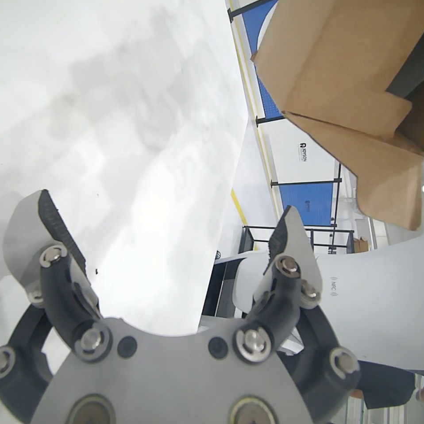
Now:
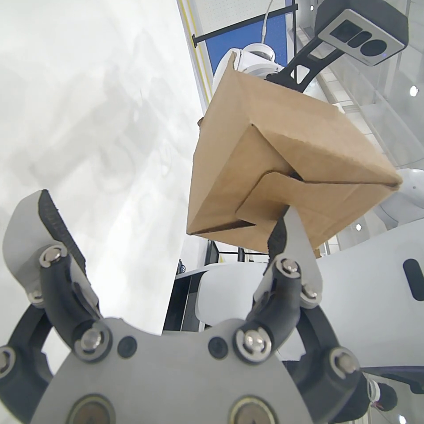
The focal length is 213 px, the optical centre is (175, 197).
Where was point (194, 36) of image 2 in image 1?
[229, 11]
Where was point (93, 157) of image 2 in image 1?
[132, 125]
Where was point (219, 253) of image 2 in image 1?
[254, 241]
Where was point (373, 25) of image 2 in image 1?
out of view
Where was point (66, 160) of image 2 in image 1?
[103, 125]
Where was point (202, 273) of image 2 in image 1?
[238, 260]
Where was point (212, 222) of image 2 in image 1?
moved
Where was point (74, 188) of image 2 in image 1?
[112, 157]
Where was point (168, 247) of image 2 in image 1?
[208, 229]
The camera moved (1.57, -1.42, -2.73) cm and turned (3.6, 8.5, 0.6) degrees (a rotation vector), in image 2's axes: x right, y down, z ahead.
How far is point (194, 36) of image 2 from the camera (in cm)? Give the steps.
In image 1: (229, 11)
Lens distortion: too large to triangulate
Estimated depth ≈ 258.7 cm
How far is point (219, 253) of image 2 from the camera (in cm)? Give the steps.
In image 1: (254, 241)
Lens distortion: small
Corrected for the turn = (254, 241) rotated by (-3.6, -8.5, -0.6) degrees = (221, 252)
Parallax in x = 221 - 219 = 2 px, too small to triangulate
Estimated depth ≈ 285.4 cm
